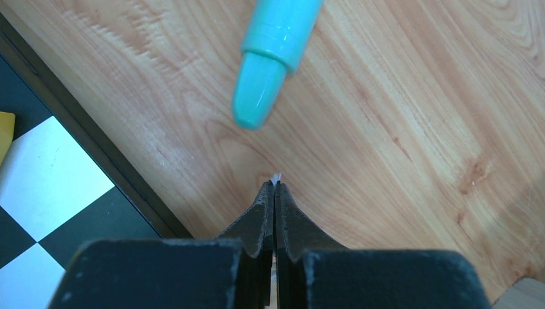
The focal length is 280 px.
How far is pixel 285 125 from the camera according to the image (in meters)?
0.16

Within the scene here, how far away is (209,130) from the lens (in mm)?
155

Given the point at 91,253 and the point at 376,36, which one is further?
the point at 376,36

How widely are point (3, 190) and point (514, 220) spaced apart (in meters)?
0.30

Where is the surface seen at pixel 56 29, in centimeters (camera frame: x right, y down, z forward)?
(-11.1, -6.4, 13.7)

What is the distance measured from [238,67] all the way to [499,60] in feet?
0.60

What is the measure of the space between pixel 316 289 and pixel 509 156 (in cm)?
23.7

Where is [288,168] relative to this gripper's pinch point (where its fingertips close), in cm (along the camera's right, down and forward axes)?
(0.8, -1.0, 1.7)

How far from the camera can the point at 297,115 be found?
166 mm

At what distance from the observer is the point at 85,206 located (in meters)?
0.11

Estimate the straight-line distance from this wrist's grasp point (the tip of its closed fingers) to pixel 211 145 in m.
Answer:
0.04

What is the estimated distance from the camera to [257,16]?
135 millimetres

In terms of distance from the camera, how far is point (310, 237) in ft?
0.26

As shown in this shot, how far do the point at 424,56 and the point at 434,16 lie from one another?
0.03 m

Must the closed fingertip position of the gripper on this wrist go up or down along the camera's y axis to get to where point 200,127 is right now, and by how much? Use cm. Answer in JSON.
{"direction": "up", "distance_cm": 3.4}

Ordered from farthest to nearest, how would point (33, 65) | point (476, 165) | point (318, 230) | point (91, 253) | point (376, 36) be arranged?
point (476, 165), point (376, 36), point (33, 65), point (318, 230), point (91, 253)

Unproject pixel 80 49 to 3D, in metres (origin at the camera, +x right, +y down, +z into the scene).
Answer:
(-0.100, -0.055, 0.140)

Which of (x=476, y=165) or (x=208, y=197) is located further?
(x=476, y=165)

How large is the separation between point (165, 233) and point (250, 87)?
0.257 feet

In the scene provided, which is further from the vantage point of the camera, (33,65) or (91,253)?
(33,65)

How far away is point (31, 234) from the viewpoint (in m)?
0.11

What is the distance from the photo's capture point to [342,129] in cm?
17.2

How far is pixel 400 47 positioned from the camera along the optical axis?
178 mm

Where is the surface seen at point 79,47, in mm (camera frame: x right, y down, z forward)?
(-101, -56, 140)

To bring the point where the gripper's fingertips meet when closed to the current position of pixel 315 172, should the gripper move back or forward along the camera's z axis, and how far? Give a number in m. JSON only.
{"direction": "forward", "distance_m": 0.021}

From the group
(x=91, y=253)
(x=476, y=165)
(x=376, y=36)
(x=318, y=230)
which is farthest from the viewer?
(x=476, y=165)

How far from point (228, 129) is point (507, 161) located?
201 mm
